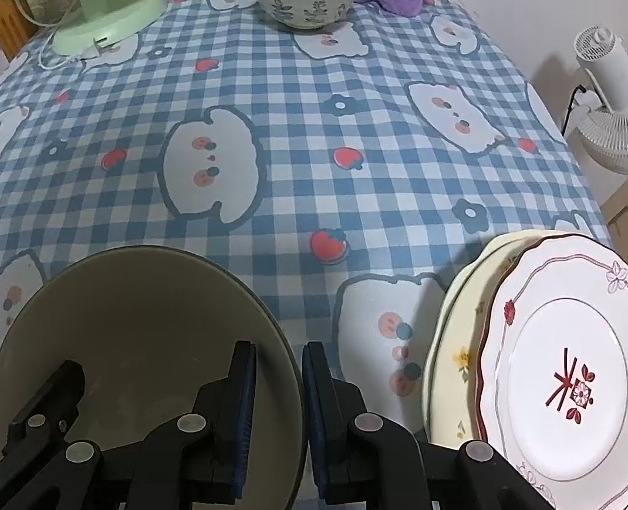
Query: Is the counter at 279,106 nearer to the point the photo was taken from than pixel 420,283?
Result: No
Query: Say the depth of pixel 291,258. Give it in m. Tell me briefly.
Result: It's about 0.223 m away.
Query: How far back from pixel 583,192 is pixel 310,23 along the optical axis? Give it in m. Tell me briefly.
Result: About 0.046 m further away.
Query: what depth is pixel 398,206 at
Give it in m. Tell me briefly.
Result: It's 0.247 m away.
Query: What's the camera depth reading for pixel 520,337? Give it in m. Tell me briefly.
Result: Approximately 0.179 m.
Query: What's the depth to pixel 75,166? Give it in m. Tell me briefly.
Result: Roughly 0.247 m from the viewpoint.
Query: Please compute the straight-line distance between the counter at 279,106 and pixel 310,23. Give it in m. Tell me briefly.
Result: I get 0.128 m.
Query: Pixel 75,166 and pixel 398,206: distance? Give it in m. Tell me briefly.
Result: My estimate is 0.258 m.
